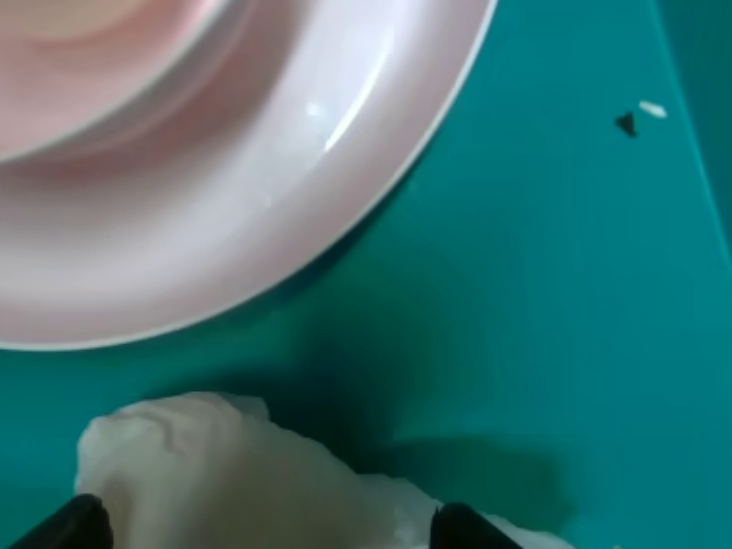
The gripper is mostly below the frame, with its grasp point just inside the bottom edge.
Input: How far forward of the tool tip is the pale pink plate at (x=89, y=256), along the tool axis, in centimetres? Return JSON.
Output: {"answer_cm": 5.7}
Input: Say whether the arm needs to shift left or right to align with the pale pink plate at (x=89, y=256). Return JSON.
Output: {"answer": "left"}
